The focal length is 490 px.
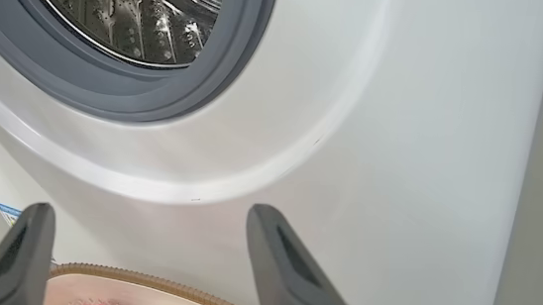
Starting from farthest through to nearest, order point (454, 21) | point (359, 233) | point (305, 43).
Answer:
1. point (359, 233)
2. point (305, 43)
3. point (454, 21)

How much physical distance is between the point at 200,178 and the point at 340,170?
0.451 feet

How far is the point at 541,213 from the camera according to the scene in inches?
27.44

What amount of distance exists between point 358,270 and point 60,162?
30.9 centimetres

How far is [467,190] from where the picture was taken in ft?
1.08

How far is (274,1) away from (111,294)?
0.36 m

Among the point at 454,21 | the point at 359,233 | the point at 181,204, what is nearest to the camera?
the point at 454,21

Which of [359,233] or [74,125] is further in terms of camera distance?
[74,125]

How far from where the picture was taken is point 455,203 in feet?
1.11

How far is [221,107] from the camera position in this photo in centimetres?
38.6

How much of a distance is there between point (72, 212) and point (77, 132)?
0.12 meters

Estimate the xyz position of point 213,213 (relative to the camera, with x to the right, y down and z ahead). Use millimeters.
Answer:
(-51, 55, 436)

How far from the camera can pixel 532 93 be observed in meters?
0.28

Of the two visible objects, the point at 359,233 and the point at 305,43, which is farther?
the point at 359,233

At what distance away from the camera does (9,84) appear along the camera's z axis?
1.517 ft

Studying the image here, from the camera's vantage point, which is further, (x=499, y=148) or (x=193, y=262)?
(x=193, y=262)

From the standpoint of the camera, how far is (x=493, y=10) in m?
0.26

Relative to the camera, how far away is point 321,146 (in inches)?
13.61

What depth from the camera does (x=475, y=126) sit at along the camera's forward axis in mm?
300

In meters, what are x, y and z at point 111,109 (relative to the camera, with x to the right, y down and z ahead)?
(-0.146, -0.040, 0.430)

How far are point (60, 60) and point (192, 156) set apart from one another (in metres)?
0.17

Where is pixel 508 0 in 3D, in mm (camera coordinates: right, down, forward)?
(106, -70, 253)
